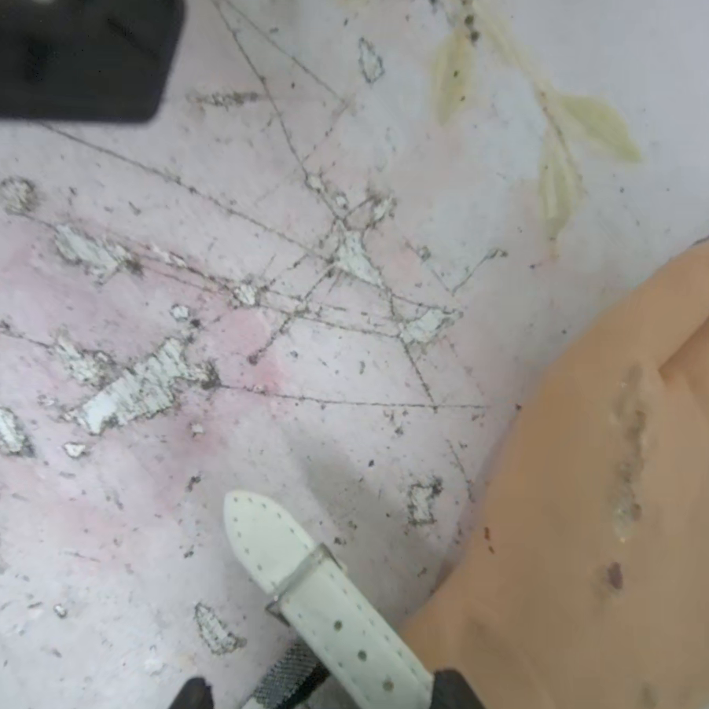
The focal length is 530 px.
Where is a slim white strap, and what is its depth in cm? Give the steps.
Position in the image: (294, 567)
Edges: (316, 655), (373, 608)
Apparent span = sqrt((373 - 316)^2 + (655 - 608)^2) = 74 px
True span ≈ 1.4 cm
Distance from the camera = focal length * true span / apparent span = 530 * 1.4 / 74 = 10.0 cm
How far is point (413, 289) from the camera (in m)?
0.14
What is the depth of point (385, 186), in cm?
14.3
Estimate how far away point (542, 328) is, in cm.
15.1
